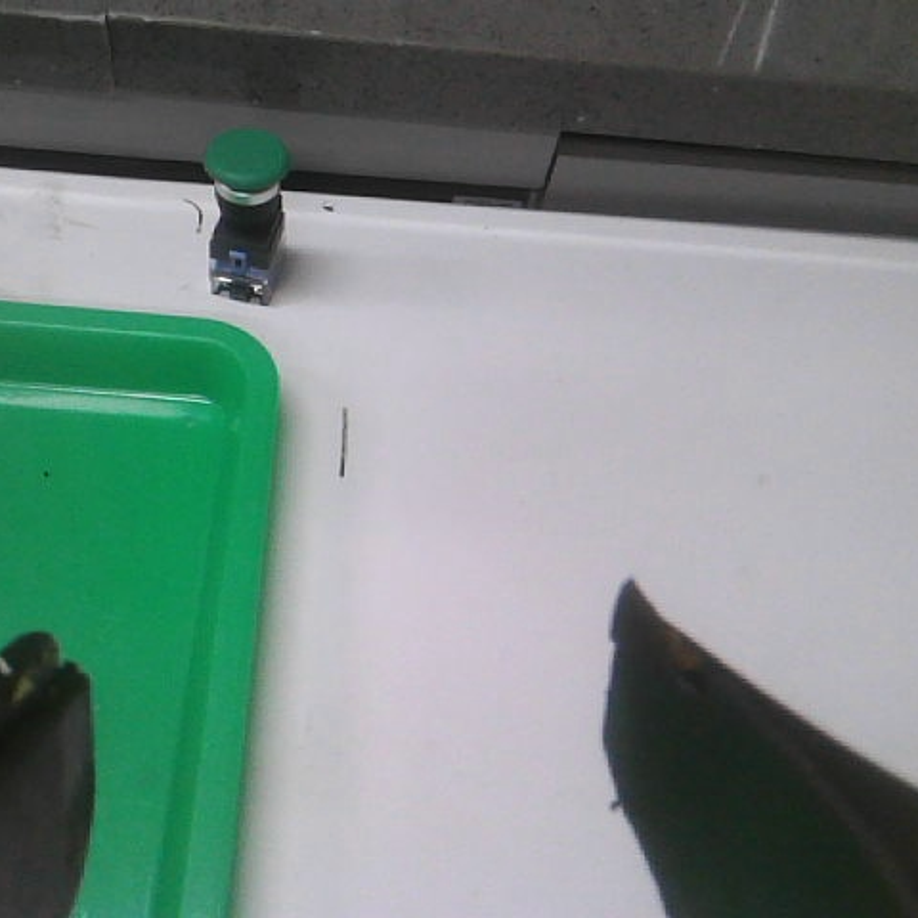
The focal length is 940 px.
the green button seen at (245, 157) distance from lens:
41.4 centimeters
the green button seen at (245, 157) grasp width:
3.7 centimeters
